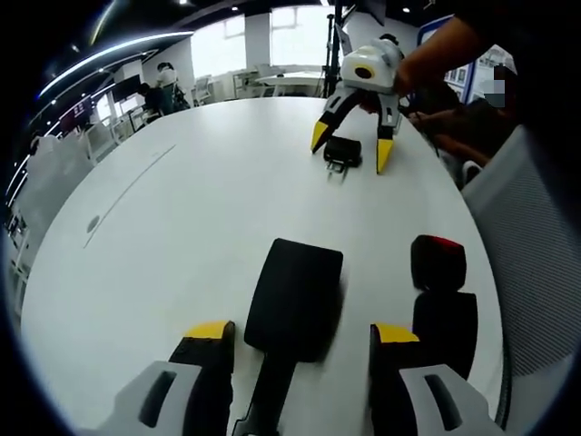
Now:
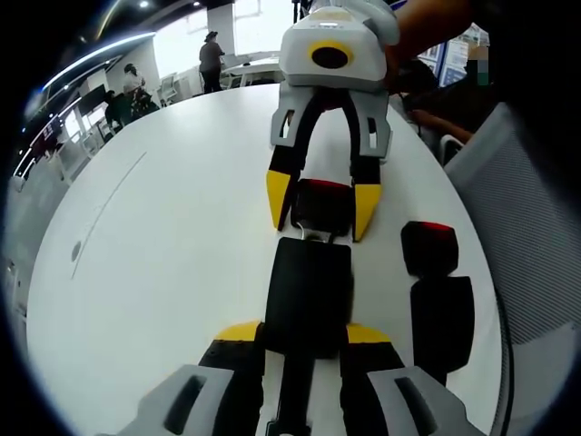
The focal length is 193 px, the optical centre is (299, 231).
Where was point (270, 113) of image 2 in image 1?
[299, 125]
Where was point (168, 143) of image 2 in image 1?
[198, 141]
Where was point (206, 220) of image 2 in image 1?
[225, 213]
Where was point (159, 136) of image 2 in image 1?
[189, 133]
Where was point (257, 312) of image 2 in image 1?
hidden
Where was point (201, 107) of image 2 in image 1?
[232, 111]
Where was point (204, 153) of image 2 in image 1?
[232, 154]
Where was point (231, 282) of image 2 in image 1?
[239, 272]
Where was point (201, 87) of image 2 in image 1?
[234, 92]
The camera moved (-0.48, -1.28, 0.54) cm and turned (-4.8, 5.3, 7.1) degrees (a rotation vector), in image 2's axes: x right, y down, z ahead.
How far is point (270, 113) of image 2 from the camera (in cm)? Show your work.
Same point in image 1: (299, 125)
Lens distortion: too large to triangulate
Depth ≈ 33.0 cm
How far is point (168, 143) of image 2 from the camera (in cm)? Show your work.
Same point in image 1: (198, 141)
Lens distortion: too large to triangulate
Depth ≈ 29.2 cm
